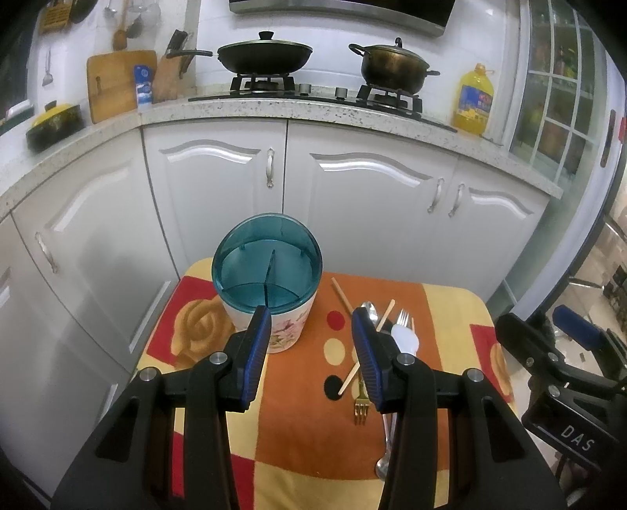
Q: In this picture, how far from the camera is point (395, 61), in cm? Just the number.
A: 52.7
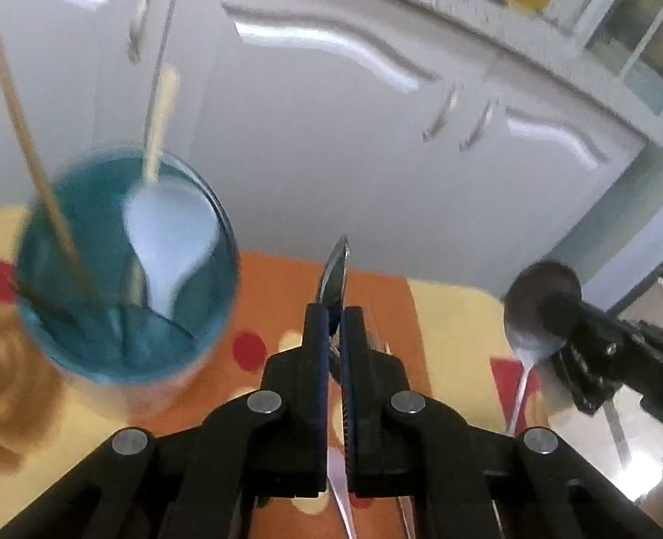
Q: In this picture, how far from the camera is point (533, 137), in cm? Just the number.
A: 65.7
